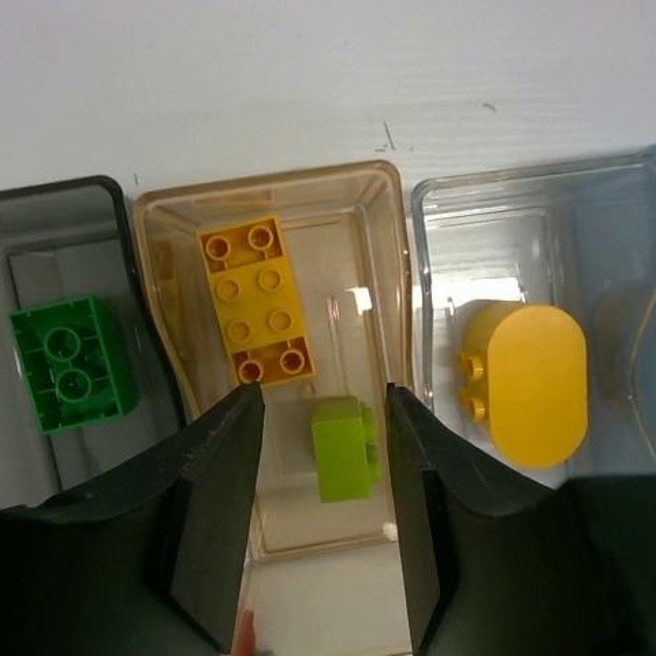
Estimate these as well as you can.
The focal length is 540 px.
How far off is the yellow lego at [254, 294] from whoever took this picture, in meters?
about 0.203 meters
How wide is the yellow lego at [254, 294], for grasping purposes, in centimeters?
about 3.1 centimeters
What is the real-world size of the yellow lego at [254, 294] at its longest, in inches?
about 2.5 inches
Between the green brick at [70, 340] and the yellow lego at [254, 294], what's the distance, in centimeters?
about 7.2 centimeters
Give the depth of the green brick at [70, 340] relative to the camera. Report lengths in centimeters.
about 20.2 centimeters
